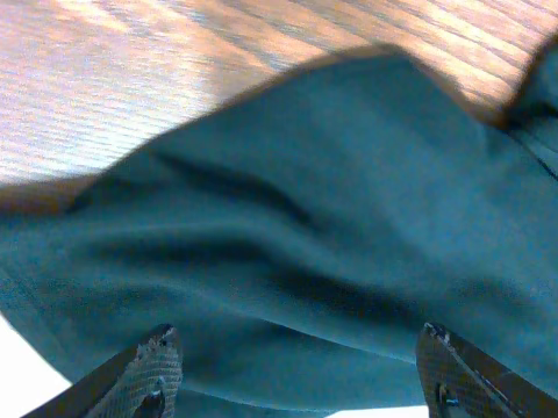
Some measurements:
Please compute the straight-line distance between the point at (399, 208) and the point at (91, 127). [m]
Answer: roughly 0.185 metres
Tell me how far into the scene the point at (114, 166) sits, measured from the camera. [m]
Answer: roughly 0.215 metres
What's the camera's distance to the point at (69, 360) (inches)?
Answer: roughly 9.2 inches
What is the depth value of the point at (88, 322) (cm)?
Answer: roughly 22.9 centimetres
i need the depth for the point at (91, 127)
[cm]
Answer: roughly 20.8 centimetres
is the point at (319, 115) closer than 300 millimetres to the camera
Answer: yes
